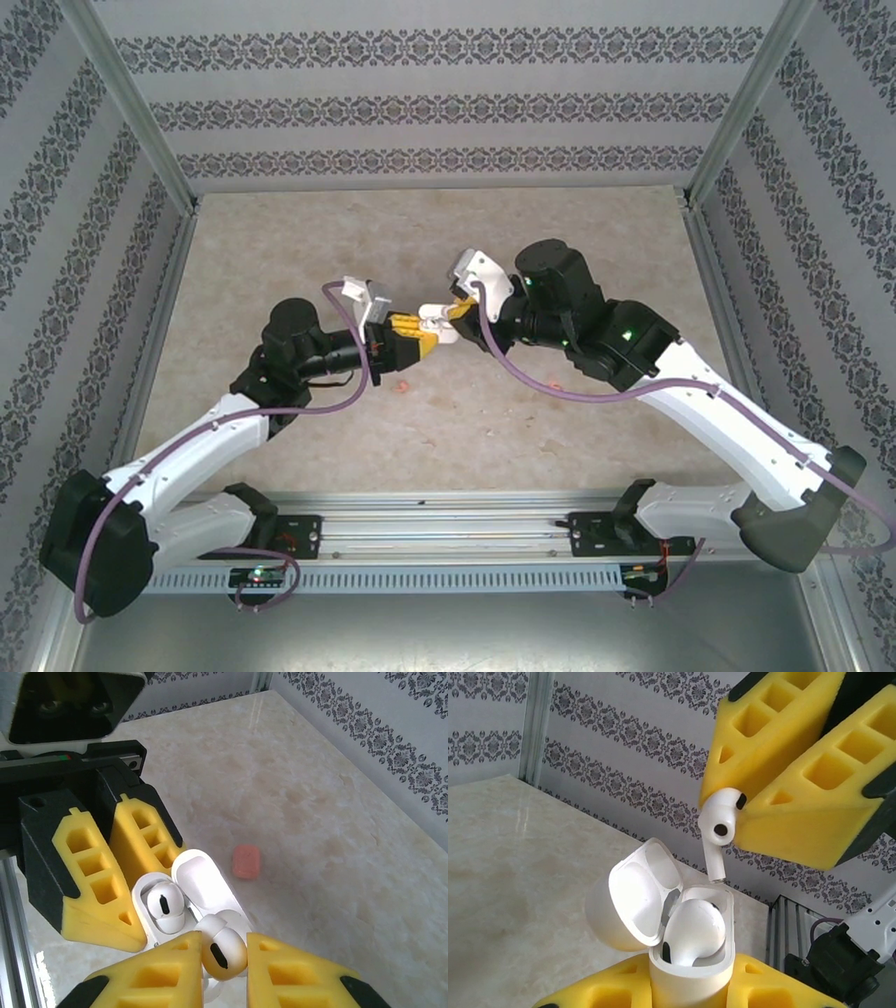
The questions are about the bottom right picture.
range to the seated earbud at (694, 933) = 7.4 centimeters.
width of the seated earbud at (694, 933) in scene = 1.6 centimeters.
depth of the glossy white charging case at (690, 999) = 7.0 centimeters.
